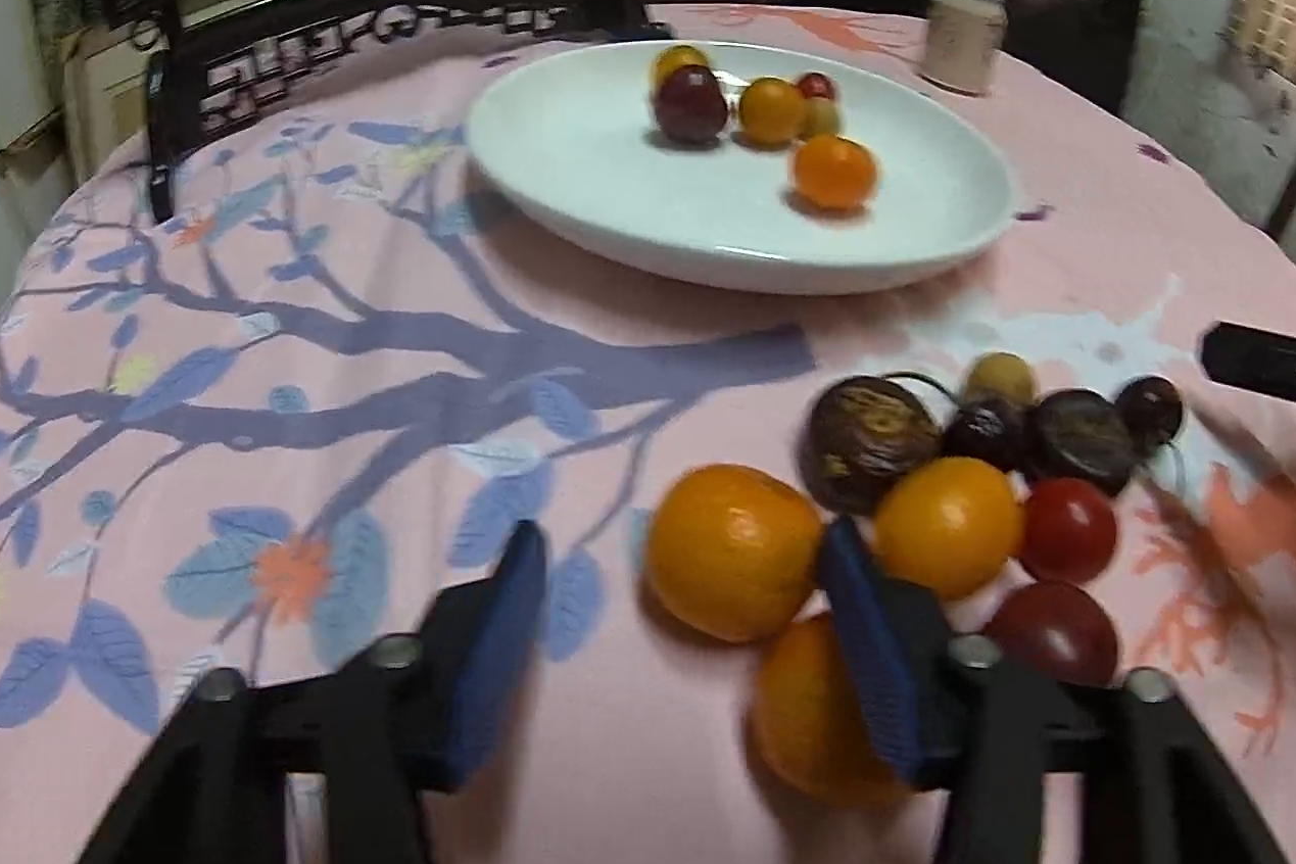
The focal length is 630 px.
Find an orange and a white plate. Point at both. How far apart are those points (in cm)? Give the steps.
Orange: pixel (734, 536), depth ≈ 12.1 cm
White plate: pixel (565, 135), depth ≈ 29.7 cm
Difference in the image plane ≈ 16.6 cm
Depth difference = 29.7 - 12.1 = 17.6 cm
Total distance = √(difference in the image plane² + depth difference²) = √(16.6² + 17.6²) = 24.2 cm
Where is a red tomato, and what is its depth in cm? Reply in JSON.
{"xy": [1069, 541], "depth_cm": 13.4}
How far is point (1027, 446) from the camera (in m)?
0.166
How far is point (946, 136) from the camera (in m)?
0.305
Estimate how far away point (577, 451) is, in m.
0.173
